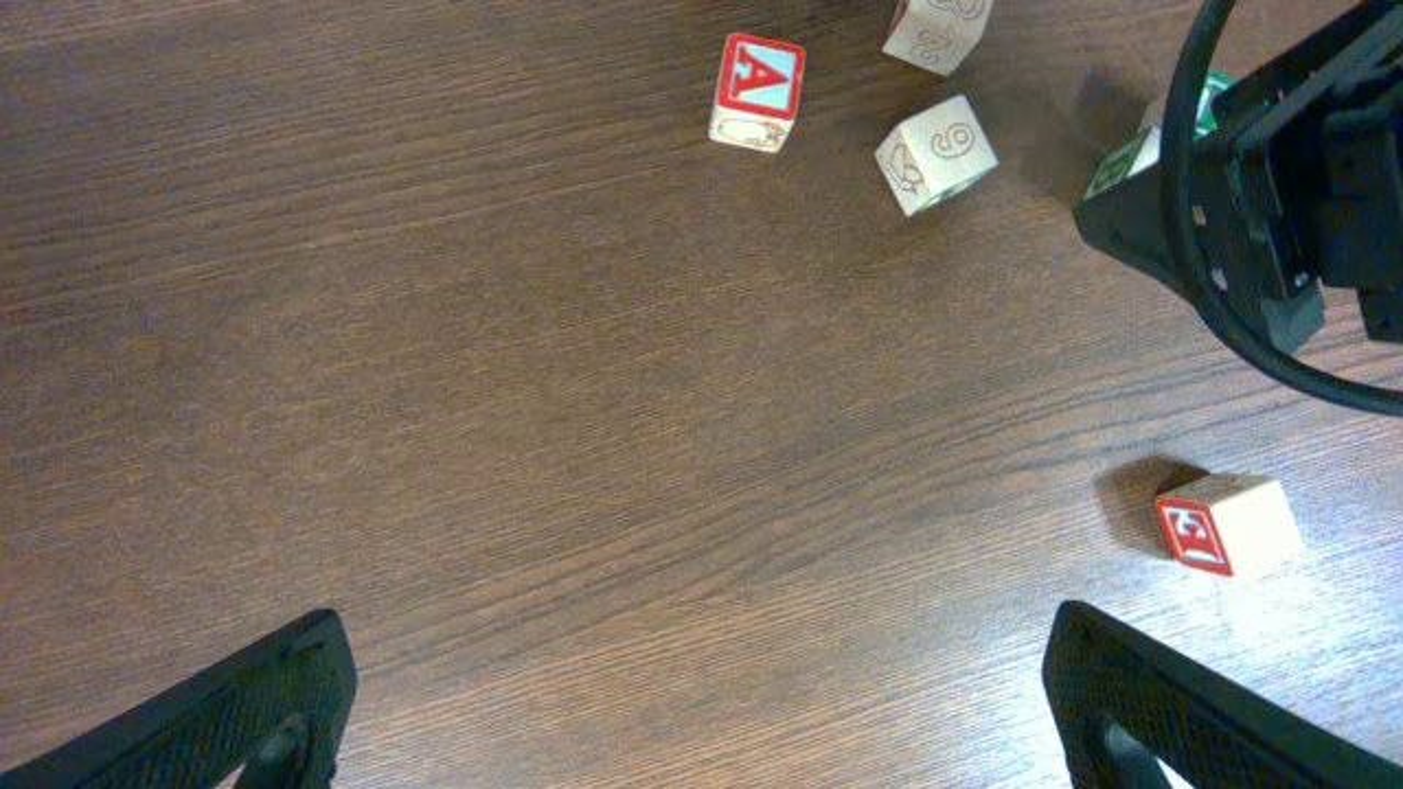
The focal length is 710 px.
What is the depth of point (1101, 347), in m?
0.301
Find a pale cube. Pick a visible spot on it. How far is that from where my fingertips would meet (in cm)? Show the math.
Where the fingertips would meet: at (696, 647), depth ≈ 9.5 cm
Pale cube: at (937, 156), depth ≈ 26.7 cm
Forward = object depth - fingertip depth = 26.7 - 9.5 = 17.2 cm
Right of the fingertips ≈ 8.9 cm
Down from the fingertips ≈ -12.4 cm
Distance = sqrt(forward^2 + right^2 + down^2) = sqrt(17.2^2 + 8.9^2 + (-12.4)^2) = 23.0 cm
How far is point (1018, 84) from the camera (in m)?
0.305
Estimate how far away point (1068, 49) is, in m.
0.307
